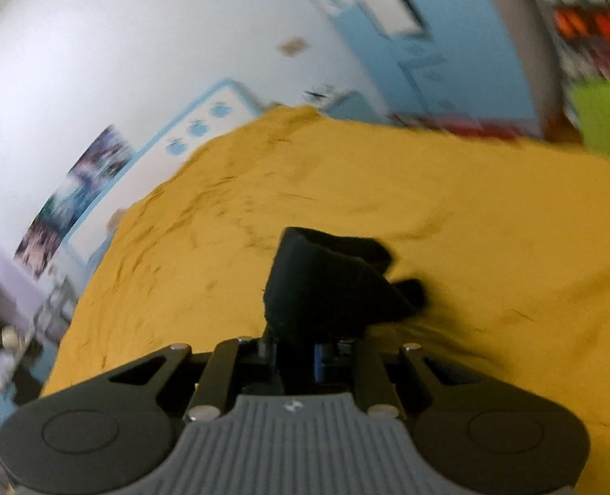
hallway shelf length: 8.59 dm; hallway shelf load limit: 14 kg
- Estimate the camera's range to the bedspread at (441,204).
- 13.1 inches
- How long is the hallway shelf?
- 8.59 dm
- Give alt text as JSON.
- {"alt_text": "A gripper with a black cloth-like item in front of a bed with a yellow cover"}
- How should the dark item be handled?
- Grip it gently; it looks soft.
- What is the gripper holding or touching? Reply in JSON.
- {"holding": "black cloth-like item"}
